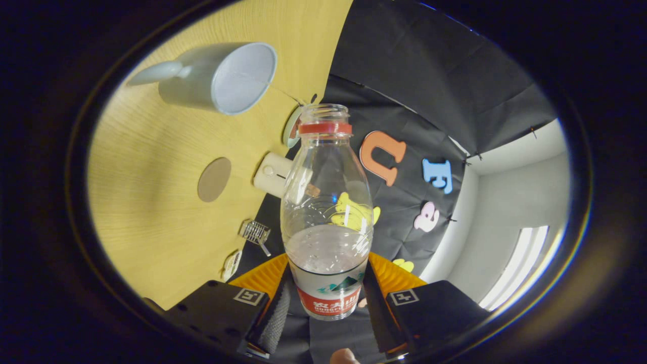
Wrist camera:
From the camera's viewpoint, the closer of the round brown coaster at <214, 179> and the little metal clip at <255, 232> is the round brown coaster.
Looking through the camera, the spot at <222, 89> is about 8.2 cm away.
Of the spot at <327, 241> and the spot at <400, 214>, the one sitting further away is the spot at <400, 214>.
From the viewpoint of this photo, the spot at <343, 296> is 9.9 cm away.
The range from the camera to the spot at <354, 141> is 90.1 cm.
Looking through the camera, the spot at <408, 230> is about 102.3 cm away.
Measured from the camera, the spot at <459, 121> is 87.6 cm away.
